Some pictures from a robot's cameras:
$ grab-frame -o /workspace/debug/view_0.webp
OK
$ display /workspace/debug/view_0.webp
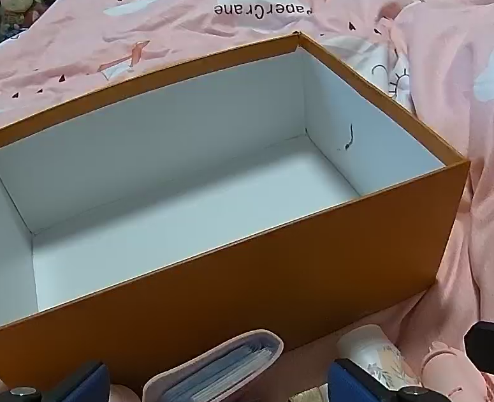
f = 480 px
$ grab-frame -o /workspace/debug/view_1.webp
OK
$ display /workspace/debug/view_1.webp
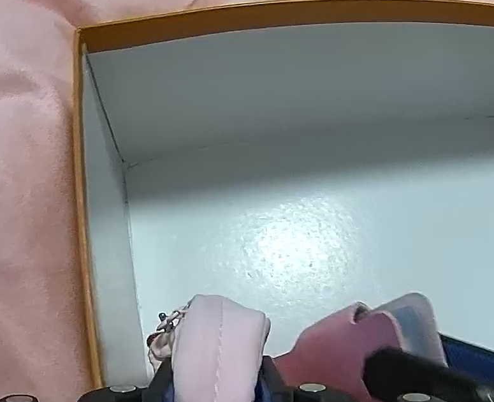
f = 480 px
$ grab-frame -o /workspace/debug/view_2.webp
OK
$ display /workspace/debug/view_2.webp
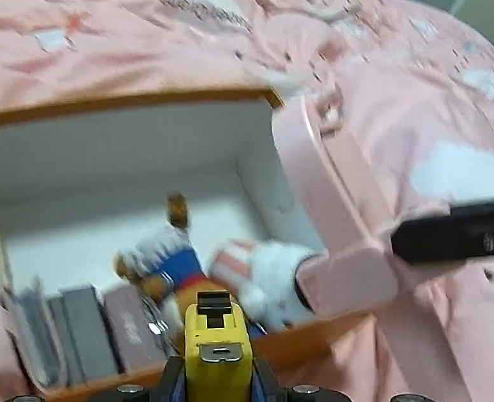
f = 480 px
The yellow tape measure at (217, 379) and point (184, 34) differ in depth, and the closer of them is the yellow tape measure at (217, 379).
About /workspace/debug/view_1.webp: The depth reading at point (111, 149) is 25.2 cm.
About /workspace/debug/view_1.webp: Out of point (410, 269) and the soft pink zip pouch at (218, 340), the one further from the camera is point (410, 269).
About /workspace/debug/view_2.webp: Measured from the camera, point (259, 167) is 46.5 cm away.
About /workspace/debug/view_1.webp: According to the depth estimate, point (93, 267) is 15.8 cm from the camera.
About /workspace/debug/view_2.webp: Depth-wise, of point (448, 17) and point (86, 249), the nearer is point (86, 249).
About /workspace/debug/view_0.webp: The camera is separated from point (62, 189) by 40.8 cm.
